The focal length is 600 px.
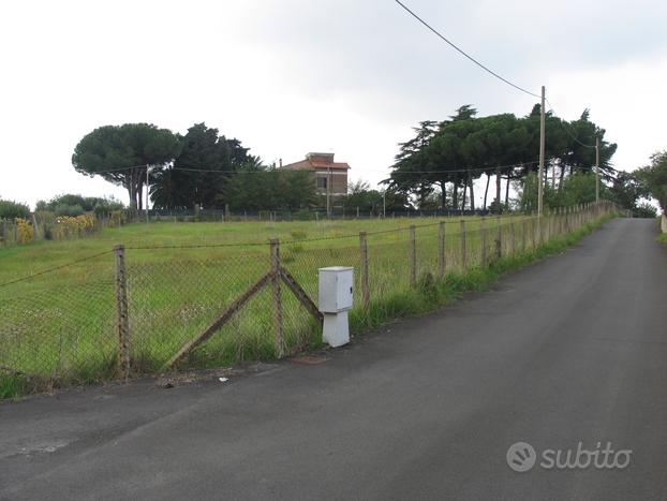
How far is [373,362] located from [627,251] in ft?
66.5

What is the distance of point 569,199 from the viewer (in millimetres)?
45625

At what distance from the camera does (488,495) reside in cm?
364

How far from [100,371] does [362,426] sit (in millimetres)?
2912

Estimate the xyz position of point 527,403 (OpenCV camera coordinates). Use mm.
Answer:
(1744, 1382, 5379)

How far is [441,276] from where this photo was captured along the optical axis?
12445 mm

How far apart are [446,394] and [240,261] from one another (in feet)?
36.1

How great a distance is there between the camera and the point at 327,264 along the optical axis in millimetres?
13273

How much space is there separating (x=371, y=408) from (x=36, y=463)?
2.64m

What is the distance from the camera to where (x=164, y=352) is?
21.7 ft

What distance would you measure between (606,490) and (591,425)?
1177 mm

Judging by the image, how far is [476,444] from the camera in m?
4.42

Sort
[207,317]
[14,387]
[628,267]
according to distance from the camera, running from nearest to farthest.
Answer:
[14,387], [207,317], [628,267]

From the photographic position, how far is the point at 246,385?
5.91 metres

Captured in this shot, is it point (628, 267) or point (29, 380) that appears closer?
point (29, 380)

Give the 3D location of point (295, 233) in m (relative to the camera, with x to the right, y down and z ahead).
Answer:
(-2.16, -0.98, 33.94)

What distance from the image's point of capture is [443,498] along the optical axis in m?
3.60

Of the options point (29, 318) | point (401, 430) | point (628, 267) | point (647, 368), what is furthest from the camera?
point (628, 267)

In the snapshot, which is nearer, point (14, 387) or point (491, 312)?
point (14, 387)

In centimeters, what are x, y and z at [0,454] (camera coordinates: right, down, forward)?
(-236, 145, 424)

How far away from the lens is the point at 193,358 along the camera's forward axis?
21.4ft

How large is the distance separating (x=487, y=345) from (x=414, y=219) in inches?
2253

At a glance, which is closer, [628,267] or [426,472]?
[426,472]
